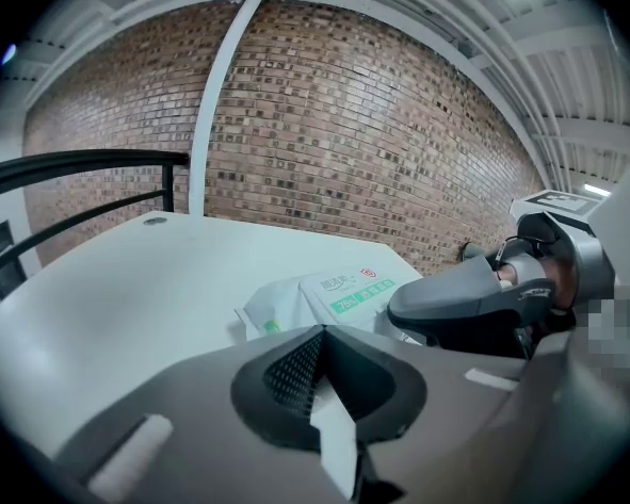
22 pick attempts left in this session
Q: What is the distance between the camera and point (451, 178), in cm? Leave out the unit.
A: 108.8
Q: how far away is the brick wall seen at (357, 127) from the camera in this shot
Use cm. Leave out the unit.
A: 89.7
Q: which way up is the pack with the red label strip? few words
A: its label strip is green, not red
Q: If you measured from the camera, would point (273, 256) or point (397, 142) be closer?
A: point (273, 256)
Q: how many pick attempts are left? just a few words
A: 22 pick attempts
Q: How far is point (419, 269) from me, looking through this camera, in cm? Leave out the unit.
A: 147.4
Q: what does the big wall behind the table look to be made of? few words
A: brown-red brick
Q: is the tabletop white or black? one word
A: White
